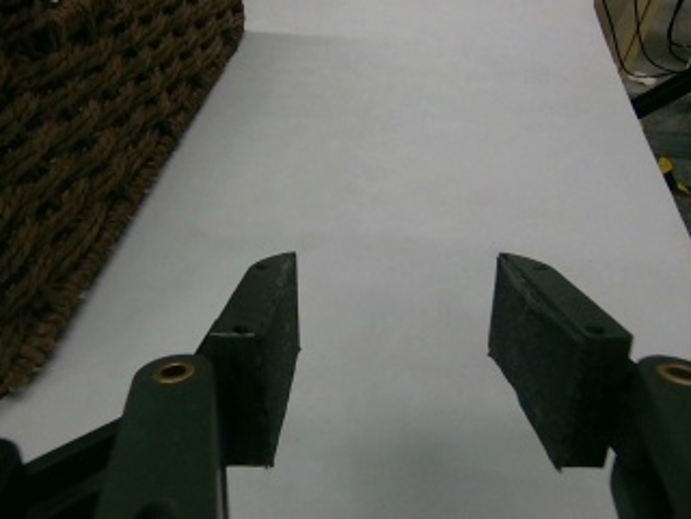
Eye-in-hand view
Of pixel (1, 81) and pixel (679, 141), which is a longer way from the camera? pixel (679, 141)
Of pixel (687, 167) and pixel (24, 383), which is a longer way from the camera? pixel (687, 167)
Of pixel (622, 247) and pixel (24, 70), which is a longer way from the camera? pixel (622, 247)
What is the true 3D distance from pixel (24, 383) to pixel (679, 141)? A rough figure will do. 152 centimeters
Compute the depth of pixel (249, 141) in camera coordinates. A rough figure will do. 22 centimeters
